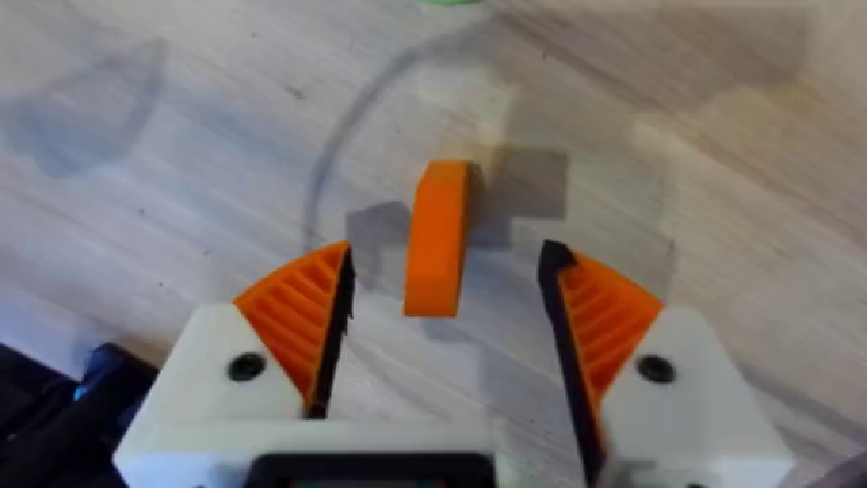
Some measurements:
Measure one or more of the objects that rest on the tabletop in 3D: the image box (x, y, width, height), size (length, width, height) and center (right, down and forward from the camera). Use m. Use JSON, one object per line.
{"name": "orange block", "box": [404, 160, 66, 157], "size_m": [0.043, 0.021, 0.087], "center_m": [0.004, -0.010, 0.213]}

